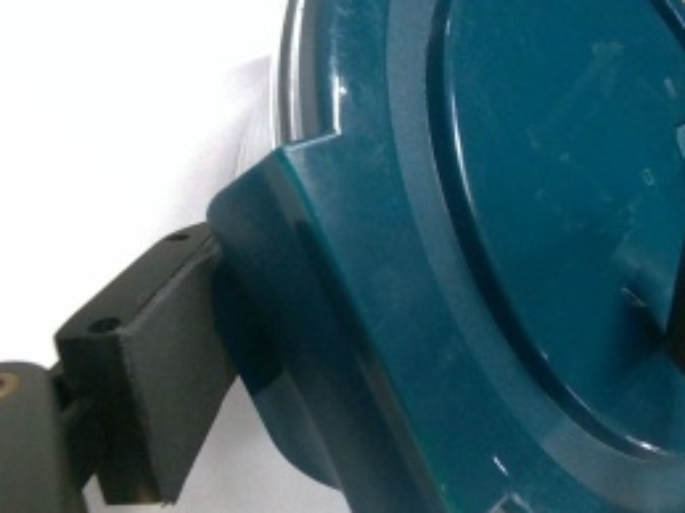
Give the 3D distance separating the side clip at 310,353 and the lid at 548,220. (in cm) 4.0 centimetres
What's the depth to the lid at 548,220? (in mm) 81 millimetres
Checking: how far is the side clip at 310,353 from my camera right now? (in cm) 6.8 centimetres
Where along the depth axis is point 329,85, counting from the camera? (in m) 0.068 metres
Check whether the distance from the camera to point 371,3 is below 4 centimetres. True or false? false
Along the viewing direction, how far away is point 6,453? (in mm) 52 millimetres
